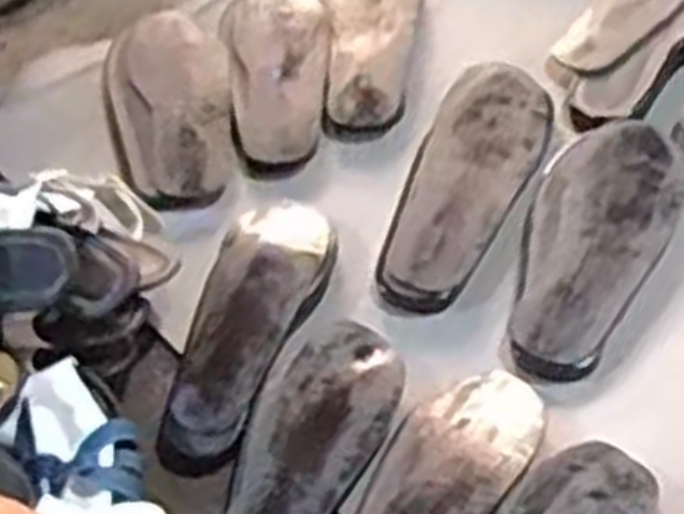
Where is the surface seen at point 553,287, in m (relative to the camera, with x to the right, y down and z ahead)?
(0.170, 0.025, 0.915)

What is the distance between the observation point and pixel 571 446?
31.35 inches

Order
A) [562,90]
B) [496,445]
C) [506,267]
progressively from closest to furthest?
[496,445] → [506,267] → [562,90]

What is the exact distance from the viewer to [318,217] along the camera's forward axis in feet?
3.281

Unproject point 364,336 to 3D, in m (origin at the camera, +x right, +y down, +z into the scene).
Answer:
(0.017, 0.062, 0.898)

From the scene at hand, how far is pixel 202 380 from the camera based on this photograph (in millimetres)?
905

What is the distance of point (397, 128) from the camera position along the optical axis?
41.35 inches

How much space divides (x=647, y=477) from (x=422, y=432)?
0.554ft

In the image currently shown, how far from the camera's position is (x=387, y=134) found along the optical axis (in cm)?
104.8

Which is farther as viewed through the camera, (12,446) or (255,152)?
(255,152)

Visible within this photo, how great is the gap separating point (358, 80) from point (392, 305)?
0.251 metres

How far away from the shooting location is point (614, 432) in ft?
2.676

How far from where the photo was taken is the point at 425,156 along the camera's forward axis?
1016mm

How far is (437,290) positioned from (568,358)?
12.9cm

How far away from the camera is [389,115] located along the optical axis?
1059 mm

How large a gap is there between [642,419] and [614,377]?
0.148 ft

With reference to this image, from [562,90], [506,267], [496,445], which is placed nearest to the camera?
[496,445]

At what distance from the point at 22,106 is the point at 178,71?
149 mm

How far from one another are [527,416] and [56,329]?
0.362 meters

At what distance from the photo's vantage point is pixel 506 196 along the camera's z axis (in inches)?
38.64

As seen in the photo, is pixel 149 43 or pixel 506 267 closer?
pixel 506 267

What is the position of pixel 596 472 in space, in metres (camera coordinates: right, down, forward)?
(0.174, 0.147, 0.774)

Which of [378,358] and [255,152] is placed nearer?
[378,358]
